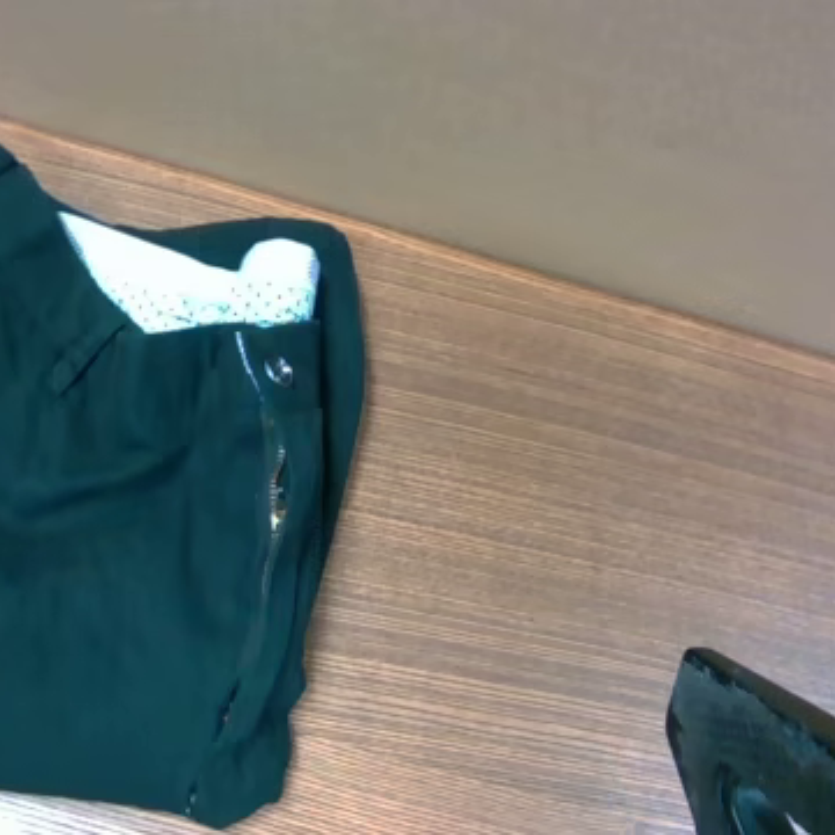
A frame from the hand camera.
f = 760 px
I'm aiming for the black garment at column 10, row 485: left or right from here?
Left
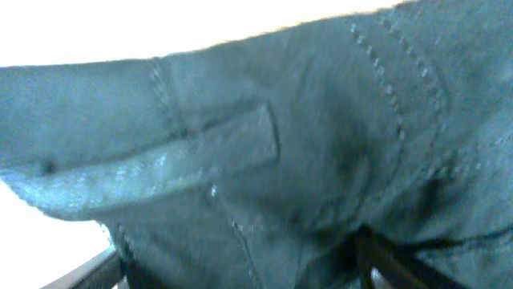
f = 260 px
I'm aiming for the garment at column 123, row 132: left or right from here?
Left
